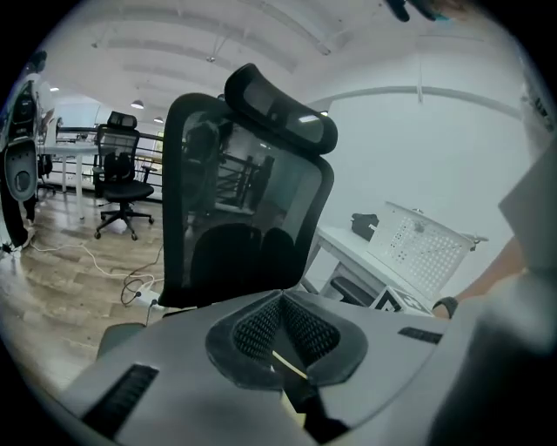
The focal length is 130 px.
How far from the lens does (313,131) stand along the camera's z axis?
1.119 ft

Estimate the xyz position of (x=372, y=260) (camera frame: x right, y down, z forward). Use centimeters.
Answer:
(34.9, 14.2, 44.0)

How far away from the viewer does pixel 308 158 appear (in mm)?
394

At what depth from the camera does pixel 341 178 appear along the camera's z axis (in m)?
1.149

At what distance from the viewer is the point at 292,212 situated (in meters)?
0.413

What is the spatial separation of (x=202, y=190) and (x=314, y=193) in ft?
1.145

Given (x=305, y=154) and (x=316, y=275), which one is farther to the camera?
(x=316, y=275)

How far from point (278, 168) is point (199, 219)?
0.236 metres

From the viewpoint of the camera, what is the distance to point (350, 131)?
1.092 m

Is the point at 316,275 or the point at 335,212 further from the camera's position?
the point at 316,275

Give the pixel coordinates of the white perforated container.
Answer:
(418, 248)

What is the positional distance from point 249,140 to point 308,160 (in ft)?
0.661

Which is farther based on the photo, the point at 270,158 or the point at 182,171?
the point at 270,158

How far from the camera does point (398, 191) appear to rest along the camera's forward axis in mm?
760

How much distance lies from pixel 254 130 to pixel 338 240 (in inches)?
19.44

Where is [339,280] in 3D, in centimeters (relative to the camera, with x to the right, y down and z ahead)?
(22.2, 21.9, 46.2)

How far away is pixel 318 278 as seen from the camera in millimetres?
1320

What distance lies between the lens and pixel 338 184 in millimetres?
1173
